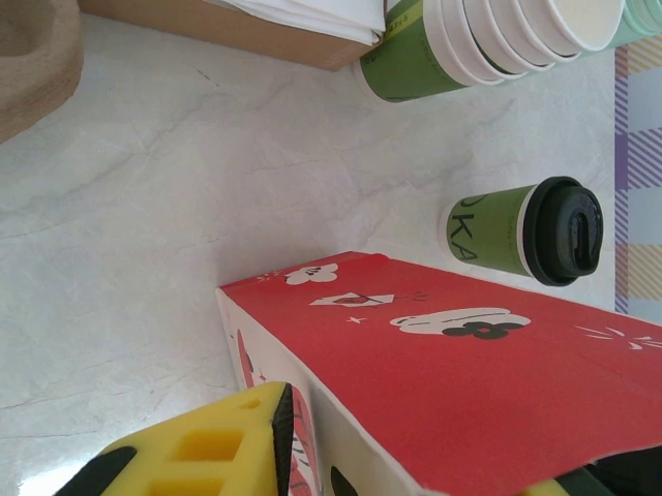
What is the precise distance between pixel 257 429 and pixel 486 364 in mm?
52

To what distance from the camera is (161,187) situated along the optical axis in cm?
27.0

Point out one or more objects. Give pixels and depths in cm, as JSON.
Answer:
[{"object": "red paper bag", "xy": [477, 383], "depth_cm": 8.0}, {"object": "takeout coffee", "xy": [493, 231], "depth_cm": 33.6}]

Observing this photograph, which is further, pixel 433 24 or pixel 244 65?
pixel 244 65

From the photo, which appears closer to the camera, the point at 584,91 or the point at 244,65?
the point at 244,65

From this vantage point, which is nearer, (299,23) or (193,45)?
(299,23)

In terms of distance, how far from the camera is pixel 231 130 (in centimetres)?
29.3

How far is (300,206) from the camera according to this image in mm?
325

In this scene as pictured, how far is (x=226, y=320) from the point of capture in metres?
0.284

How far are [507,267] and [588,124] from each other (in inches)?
13.60

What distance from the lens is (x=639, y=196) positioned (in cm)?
63.3

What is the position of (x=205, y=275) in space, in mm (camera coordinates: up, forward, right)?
(-19, 288, -85)

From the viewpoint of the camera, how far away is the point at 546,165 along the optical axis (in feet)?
1.637

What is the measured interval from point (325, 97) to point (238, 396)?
0.295 m

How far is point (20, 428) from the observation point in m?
0.236

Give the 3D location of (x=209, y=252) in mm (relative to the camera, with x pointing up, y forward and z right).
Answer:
(-2, 289, -82)

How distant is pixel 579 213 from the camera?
0.319m

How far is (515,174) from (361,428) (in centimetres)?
46.7
